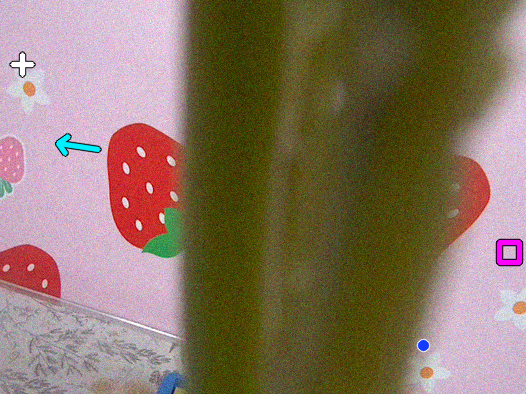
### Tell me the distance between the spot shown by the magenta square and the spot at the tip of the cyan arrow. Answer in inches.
24.9 inches.

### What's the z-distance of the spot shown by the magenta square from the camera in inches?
21.8 inches.

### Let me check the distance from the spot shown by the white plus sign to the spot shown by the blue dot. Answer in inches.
26.6 inches.

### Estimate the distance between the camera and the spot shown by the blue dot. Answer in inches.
23.1 inches.

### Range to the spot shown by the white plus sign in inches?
20.4 inches.

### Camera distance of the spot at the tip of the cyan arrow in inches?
21.4 inches.

